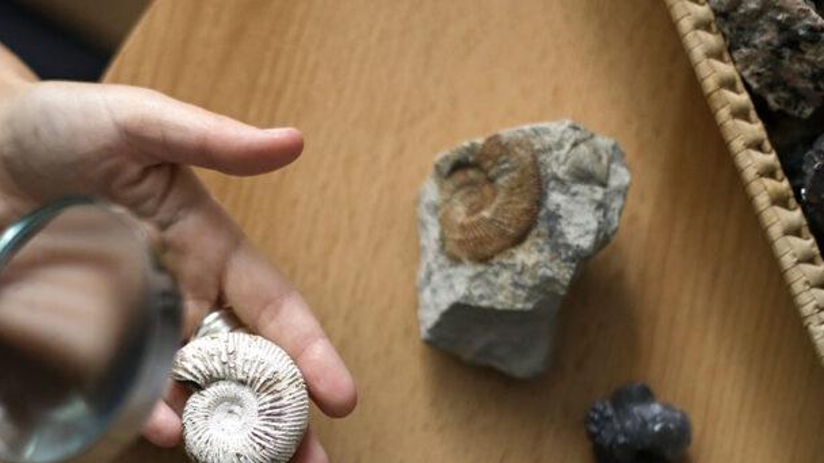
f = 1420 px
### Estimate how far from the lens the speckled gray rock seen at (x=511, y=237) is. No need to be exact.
~543 mm.

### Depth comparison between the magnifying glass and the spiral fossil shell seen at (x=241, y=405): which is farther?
The spiral fossil shell.

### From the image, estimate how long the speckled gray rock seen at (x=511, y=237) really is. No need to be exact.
~100 mm.

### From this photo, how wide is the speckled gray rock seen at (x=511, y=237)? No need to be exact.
~68 mm.

